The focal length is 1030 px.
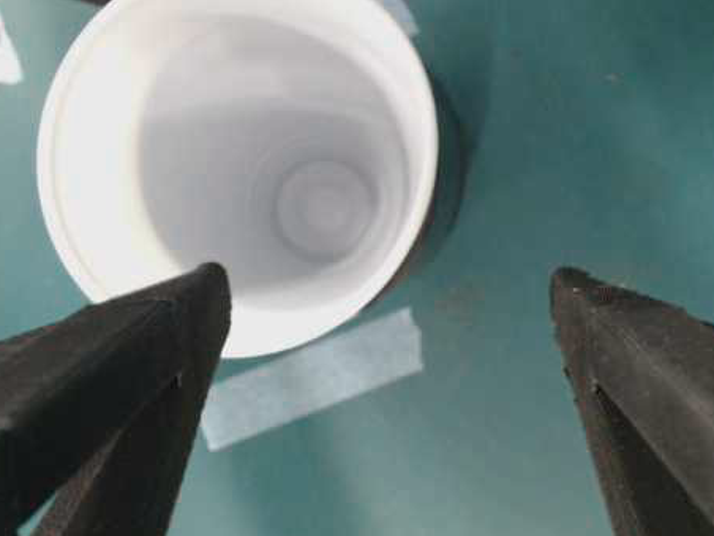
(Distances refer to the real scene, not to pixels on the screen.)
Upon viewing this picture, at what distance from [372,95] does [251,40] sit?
0.093 ft

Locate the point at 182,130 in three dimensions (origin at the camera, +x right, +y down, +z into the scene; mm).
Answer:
(-38, -30, 228)

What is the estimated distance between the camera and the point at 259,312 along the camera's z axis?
208mm

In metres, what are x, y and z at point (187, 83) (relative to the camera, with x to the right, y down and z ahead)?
(-0.036, -0.039, 0.221)

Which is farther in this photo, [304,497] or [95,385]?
[304,497]

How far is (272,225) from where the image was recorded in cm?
26.6

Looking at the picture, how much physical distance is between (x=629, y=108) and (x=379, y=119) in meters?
0.078

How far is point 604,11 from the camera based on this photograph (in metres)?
0.271

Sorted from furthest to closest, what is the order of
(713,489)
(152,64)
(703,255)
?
(703,255)
(152,64)
(713,489)

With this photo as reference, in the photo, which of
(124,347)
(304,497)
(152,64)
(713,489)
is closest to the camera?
(713,489)

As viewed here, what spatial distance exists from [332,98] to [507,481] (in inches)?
4.67

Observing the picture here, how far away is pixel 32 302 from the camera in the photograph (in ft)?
1.002

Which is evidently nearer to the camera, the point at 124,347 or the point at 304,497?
the point at 124,347

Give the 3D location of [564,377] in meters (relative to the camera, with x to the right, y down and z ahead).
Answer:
(0.057, 0.030, 0.279)

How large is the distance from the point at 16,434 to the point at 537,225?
0.202 meters

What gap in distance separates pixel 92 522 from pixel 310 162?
0.160 m

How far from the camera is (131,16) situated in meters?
0.200

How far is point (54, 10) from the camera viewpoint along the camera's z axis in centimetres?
29.8

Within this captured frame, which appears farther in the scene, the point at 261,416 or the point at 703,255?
the point at 261,416

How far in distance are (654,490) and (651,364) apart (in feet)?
0.065

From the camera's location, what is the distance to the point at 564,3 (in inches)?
10.73

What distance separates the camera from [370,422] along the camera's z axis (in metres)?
0.290

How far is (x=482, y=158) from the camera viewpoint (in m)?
0.279
